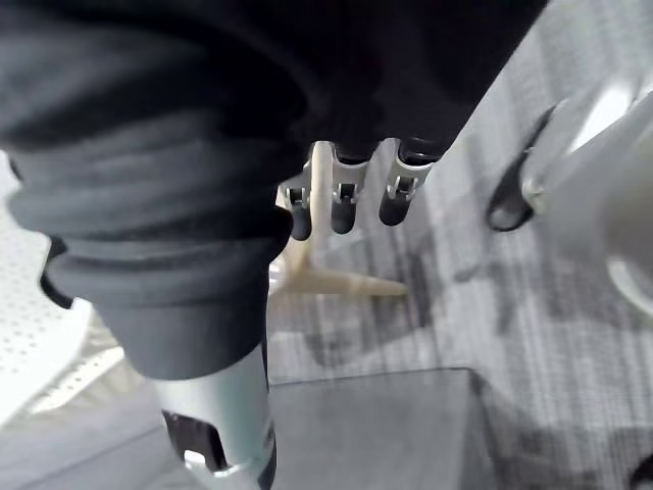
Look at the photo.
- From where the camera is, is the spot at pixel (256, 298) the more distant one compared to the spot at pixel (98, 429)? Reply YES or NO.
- NO
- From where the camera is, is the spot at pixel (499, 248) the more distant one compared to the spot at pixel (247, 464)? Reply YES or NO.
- YES
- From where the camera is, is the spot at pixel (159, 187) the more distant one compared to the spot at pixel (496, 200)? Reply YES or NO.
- NO
